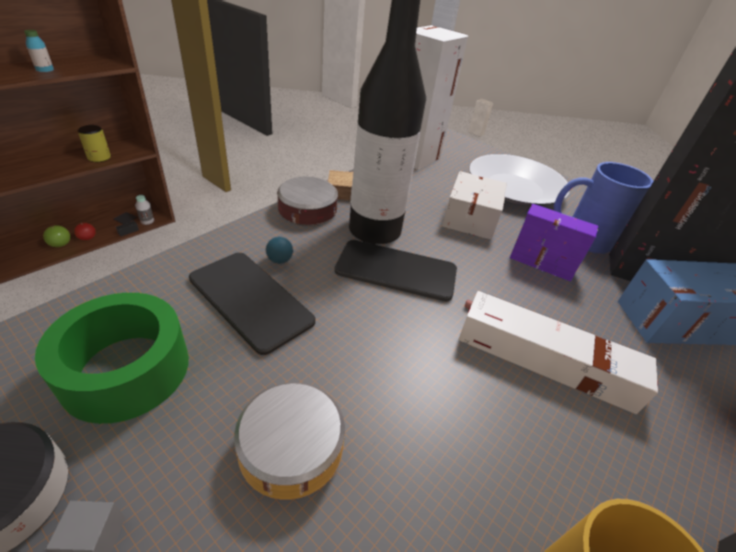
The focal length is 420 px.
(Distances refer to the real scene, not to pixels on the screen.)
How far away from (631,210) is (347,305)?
40.4cm

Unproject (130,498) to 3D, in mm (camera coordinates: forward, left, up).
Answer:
(309, 175, -163)

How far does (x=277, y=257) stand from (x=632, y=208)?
0.469m

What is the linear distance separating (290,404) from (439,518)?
14.4 centimetres

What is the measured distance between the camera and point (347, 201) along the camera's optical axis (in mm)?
644

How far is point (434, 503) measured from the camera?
0.327 meters

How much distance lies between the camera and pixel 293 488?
0.303 m

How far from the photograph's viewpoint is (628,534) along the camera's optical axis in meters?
0.283

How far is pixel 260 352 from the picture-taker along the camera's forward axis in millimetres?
411

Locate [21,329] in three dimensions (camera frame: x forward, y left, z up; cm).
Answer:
(41.0, 33.8, -5.2)

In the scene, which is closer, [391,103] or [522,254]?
[391,103]

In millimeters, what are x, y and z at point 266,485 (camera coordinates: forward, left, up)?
(301, 73, -150)

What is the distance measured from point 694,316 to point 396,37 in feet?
1.417

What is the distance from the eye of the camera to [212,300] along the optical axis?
453 millimetres

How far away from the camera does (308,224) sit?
579mm

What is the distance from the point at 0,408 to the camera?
1.145 feet

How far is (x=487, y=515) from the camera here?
12.77 inches

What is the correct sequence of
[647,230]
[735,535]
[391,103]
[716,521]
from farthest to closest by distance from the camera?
[647,230]
[391,103]
[716,521]
[735,535]

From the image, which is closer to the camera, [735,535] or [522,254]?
[735,535]

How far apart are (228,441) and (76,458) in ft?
0.369

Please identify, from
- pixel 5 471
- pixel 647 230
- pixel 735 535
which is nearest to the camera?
pixel 5 471

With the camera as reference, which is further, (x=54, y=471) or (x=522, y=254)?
(x=522, y=254)

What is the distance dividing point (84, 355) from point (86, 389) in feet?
0.269
